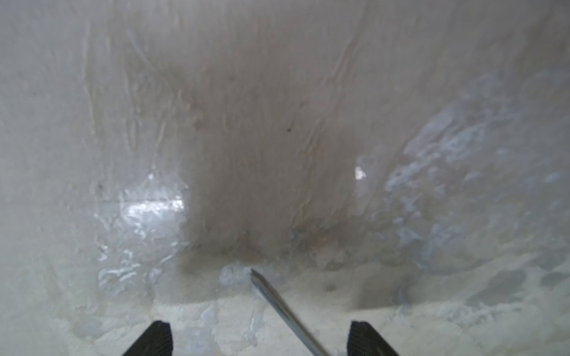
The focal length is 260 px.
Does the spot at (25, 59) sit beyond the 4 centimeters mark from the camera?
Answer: yes
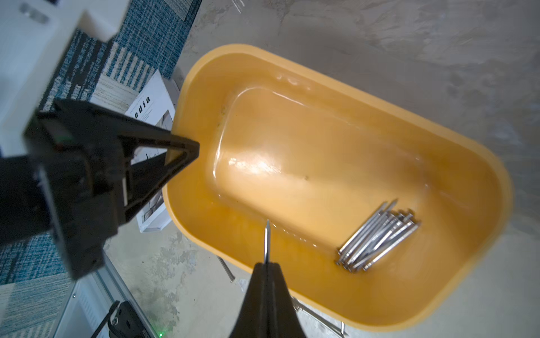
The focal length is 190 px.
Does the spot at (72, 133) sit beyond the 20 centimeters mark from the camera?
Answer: no
